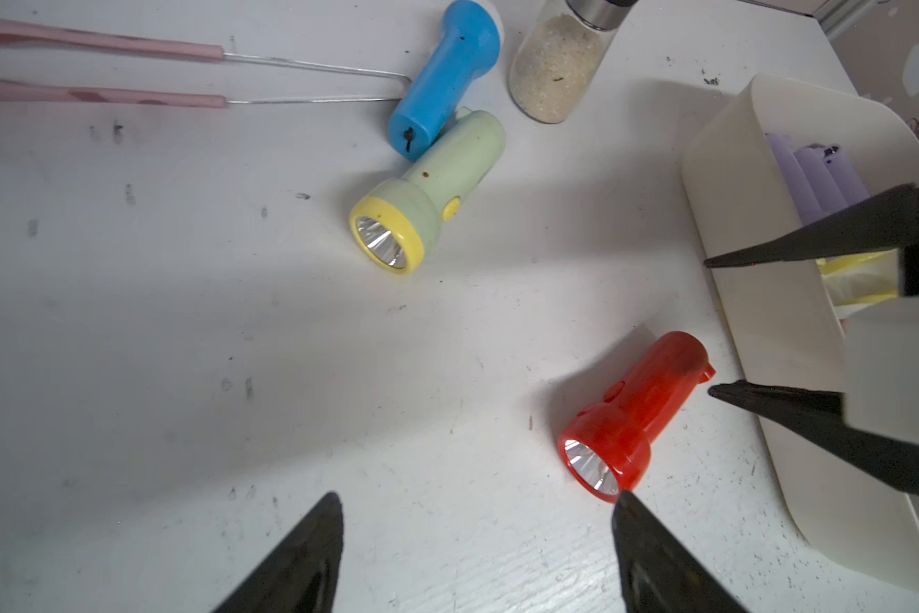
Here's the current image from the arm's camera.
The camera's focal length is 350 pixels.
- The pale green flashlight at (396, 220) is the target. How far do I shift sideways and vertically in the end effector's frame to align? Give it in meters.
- You'd move 0.041 m to the left and 0.043 m up.
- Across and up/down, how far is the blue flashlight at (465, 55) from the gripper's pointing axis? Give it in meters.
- To center the blue flashlight at (465, 55) on the tool axis, the gripper moves 0.007 m to the left and 0.123 m up.
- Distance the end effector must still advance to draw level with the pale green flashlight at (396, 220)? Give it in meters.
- About 0.118 m, forward only.
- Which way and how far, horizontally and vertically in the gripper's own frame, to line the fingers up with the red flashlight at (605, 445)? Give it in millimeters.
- The alignment correction needed for the red flashlight at (605, 445) in the gripper frame is 69 mm to the right and 58 mm down.
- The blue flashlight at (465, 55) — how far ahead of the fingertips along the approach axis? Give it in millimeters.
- Something like 224 mm.
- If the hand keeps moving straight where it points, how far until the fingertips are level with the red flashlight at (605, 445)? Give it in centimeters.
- About 7.3 cm.
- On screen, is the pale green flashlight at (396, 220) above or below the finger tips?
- The pale green flashlight at (396, 220) appears above the finger tips in the photo.
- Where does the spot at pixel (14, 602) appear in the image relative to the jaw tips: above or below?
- The spot at pixel (14, 602) appears below the jaw tips in the image.
